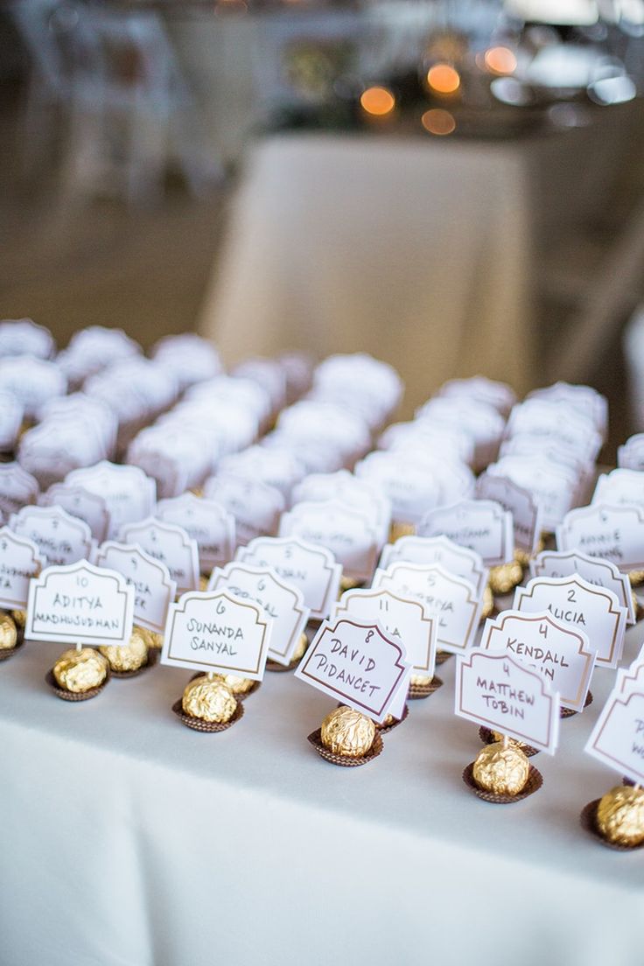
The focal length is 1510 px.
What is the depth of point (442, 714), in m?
0.892
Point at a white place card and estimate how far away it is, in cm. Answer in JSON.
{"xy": [544, 651], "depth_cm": 84.7}
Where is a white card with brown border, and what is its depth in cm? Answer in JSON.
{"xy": [355, 666], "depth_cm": 85.3}
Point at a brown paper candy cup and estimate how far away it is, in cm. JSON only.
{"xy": [494, 795], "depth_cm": 81.3}
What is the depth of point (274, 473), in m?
1.124
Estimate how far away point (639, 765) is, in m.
0.794
